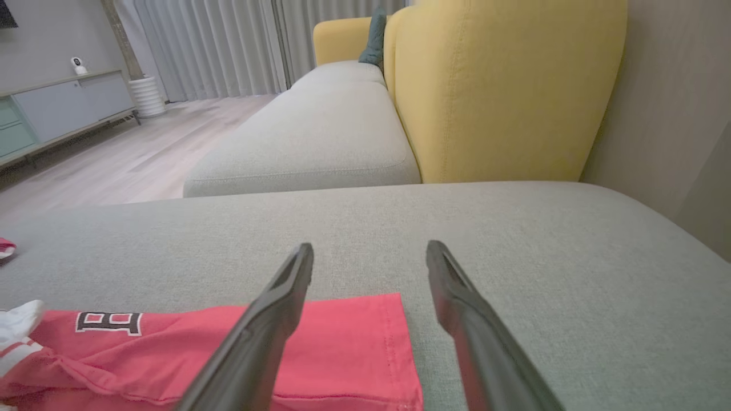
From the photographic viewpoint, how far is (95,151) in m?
2.041

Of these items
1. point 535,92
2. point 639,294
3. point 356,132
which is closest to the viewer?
point 639,294

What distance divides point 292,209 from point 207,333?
22.6 centimetres

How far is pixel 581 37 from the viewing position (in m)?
0.416

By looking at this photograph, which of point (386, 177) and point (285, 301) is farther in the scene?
point (386, 177)

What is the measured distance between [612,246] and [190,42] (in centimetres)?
428.6

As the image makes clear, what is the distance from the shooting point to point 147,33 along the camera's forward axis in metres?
3.110

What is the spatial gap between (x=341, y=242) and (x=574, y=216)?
0.296 meters

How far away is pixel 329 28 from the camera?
7.894 feet

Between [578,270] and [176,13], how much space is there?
4.351m

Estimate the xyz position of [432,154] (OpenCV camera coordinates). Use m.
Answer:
(0.139, -0.156, 0.591)

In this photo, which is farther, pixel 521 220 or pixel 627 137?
pixel 627 137

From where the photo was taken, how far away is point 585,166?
21.95 inches

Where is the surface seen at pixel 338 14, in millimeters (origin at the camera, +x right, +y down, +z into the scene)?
(-305, -2373, 3064)

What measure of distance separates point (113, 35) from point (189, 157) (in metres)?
2.202

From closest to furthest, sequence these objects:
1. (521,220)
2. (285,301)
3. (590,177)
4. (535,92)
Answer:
1. (285,301)
2. (521,220)
3. (535,92)
4. (590,177)

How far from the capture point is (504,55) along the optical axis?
17.17 inches

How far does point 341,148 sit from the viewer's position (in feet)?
2.164

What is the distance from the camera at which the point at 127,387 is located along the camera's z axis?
0.183 metres

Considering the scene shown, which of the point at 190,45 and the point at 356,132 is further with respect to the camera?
the point at 190,45

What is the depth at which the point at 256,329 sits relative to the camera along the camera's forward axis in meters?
0.072

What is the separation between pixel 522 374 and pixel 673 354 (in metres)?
0.249

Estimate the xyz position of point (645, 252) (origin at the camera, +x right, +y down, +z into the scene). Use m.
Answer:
(0.299, 0.026, 0.290)
